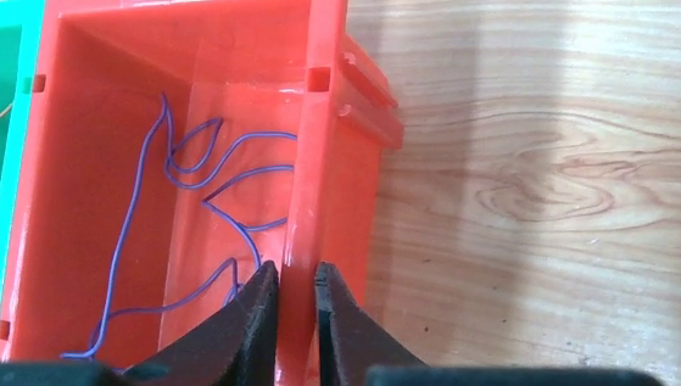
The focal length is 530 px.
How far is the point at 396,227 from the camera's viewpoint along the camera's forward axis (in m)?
0.21

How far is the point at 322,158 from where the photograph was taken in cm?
14.2

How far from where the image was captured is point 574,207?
190 millimetres

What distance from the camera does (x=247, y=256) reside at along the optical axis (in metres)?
0.23

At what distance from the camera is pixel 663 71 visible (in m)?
0.18

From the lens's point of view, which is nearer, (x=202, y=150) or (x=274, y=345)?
(x=274, y=345)

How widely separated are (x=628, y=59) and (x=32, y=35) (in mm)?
218

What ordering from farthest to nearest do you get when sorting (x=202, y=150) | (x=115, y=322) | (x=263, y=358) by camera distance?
(x=202, y=150), (x=115, y=322), (x=263, y=358)

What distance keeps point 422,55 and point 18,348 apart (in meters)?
0.19

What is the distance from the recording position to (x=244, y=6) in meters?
0.16

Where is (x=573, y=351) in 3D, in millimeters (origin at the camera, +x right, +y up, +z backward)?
(82, -56, -184)

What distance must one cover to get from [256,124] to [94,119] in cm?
6.8

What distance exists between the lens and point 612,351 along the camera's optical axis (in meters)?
0.18

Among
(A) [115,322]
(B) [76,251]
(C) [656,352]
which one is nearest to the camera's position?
(C) [656,352]

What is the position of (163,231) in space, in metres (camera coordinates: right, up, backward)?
(-0.082, -0.018, -0.238)

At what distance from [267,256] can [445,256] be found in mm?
76

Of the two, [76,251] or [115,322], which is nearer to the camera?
[76,251]

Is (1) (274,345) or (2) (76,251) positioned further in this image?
(2) (76,251)

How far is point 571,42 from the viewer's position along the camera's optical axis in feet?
0.65

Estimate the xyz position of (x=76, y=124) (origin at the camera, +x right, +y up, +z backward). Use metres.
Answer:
(-0.099, 0.025, -0.193)

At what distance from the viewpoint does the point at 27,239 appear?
17.9cm

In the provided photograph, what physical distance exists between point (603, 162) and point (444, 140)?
0.188ft

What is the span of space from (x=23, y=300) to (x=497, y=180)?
0.584 feet
